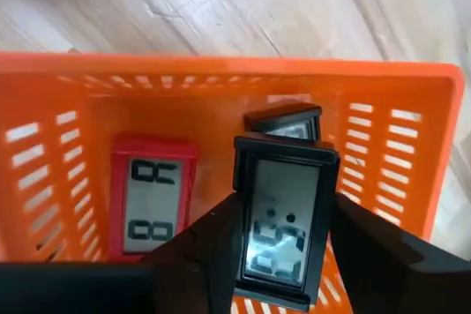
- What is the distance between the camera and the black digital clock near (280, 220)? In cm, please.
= 10.1
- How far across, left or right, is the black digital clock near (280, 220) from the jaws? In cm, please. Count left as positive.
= 0.3
